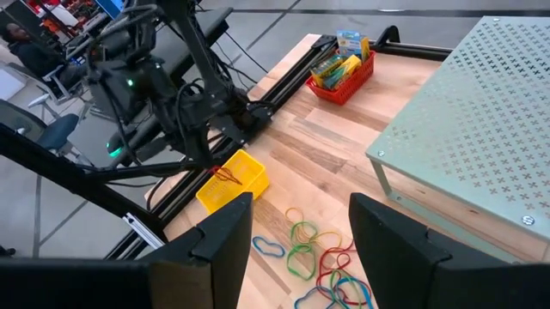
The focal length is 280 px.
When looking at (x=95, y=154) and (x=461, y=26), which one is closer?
(x=95, y=154)

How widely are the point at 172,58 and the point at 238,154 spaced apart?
56.8cm

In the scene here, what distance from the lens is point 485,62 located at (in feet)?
1.32

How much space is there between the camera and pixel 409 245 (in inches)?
2.59

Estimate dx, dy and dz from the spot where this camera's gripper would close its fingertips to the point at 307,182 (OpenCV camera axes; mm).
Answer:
(58, 37, 487)

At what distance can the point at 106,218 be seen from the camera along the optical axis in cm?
247.3

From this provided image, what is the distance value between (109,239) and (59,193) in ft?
5.18

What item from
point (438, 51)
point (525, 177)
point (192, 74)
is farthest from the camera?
point (192, 74)

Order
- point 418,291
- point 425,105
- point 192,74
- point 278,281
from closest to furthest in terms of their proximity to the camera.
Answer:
point 418,291 → point 425,105 → point 278,281 → point 192,74

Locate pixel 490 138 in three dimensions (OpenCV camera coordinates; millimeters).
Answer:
(260, -21, 334)

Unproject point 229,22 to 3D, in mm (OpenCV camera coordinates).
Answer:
(-668, -1972, 4096)

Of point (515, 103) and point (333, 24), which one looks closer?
point (515, 103)

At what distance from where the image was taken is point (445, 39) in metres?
1.92

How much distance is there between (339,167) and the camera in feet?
1.90

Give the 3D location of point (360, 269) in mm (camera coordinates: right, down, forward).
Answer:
(136, 182, 443)

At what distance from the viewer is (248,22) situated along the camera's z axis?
3.77 meters

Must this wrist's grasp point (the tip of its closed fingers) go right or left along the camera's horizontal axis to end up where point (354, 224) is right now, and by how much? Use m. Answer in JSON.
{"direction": "right", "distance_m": 0.018}

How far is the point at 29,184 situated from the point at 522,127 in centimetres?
512.6

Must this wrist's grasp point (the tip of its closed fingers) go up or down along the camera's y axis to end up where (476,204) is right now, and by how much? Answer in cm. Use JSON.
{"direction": "down", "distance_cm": 3.4}

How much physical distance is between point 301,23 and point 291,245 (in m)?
3.03

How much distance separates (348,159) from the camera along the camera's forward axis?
58.4 cm

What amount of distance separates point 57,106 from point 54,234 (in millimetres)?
1702

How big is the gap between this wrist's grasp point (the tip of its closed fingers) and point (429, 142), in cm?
32.5

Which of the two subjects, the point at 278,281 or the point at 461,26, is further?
the point at 461,26

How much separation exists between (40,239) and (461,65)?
3.71 meters

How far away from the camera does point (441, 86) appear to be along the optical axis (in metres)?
0.41

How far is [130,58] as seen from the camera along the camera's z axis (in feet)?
1.36
